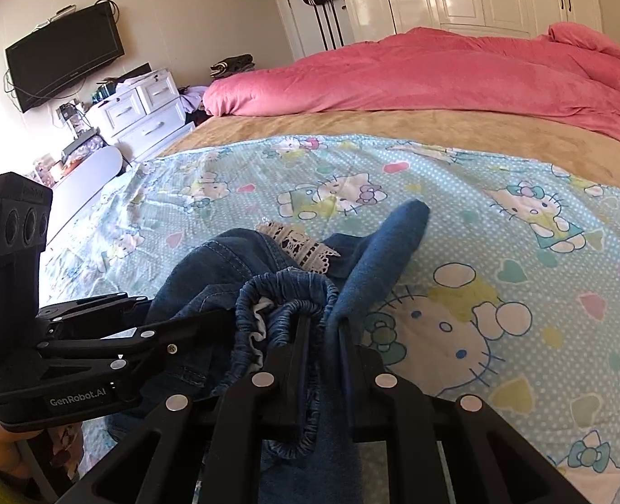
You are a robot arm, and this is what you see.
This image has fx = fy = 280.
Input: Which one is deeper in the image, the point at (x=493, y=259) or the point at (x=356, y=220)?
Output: point at (x=356, y=220)
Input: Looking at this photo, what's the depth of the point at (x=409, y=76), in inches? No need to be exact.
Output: 19
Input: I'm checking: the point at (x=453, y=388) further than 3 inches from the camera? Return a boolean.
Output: True
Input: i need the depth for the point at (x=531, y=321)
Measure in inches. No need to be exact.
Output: 6
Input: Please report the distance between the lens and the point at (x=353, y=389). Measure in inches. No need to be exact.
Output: 3
